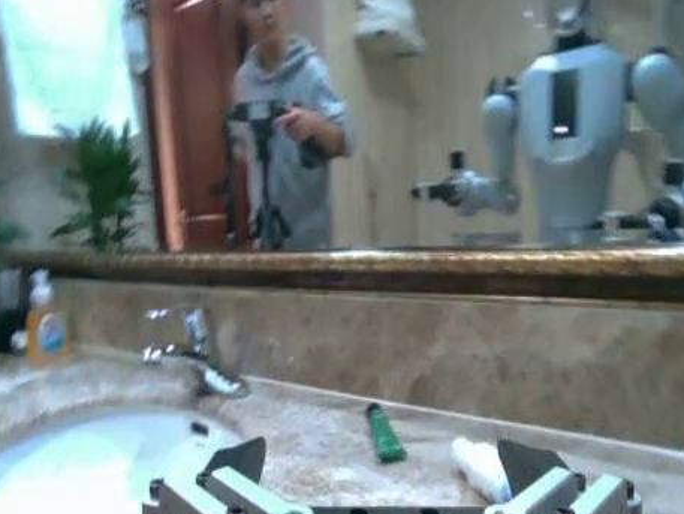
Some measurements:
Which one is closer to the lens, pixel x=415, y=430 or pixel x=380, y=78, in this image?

pixel x=415, y=430

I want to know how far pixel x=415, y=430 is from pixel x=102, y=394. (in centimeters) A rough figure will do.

60 cm

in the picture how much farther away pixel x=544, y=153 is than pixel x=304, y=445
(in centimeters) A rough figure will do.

64 cm

